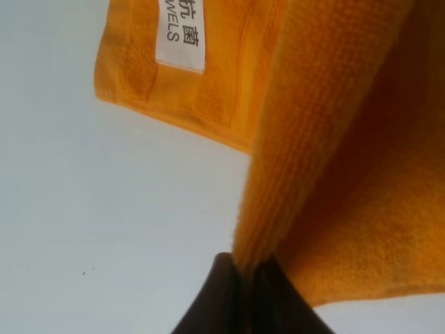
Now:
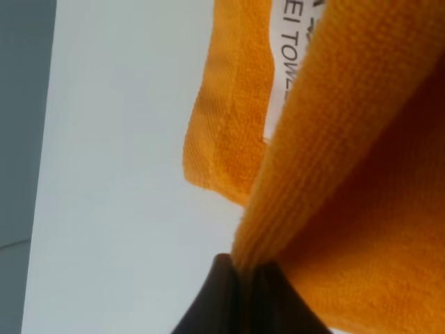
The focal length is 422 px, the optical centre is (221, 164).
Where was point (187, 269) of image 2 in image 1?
[77, 157]
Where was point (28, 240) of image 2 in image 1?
out of view
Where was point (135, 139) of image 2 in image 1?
[32, 57]
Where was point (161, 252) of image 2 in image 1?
[55, 148]
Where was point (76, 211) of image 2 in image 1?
out of view
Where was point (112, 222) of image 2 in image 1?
[11, 131]
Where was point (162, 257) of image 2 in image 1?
[56, 152]
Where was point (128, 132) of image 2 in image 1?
[26, 52]
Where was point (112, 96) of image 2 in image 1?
[13, 23]
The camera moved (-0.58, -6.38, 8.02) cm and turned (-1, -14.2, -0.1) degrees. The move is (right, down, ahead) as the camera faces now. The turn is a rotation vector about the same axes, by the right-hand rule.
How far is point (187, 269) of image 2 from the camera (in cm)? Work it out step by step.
Same point in image 1: (77, 157)
Lens distortion: small
Without the rotation = (77, 157) rotated by (1, 14.2, 0.1) degrees = (187, 150)
Parallax in y = 150 − 269 = -119 px
Pixels from centre = 150 − 164 = -14 px
Depth = (focal length × move down − pixels from centre × move ahead) / parallax = (422 × (-6.38) − (-14) × 8.02) / (-119) = (-2692.36 − (-112.28)) / (-119) = -2580.08 / (-119) = 21.7 cm
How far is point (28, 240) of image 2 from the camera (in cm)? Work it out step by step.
Same point in image 1: out of view, so can't triangulate
Estimated depth ≈ 48.2 cm
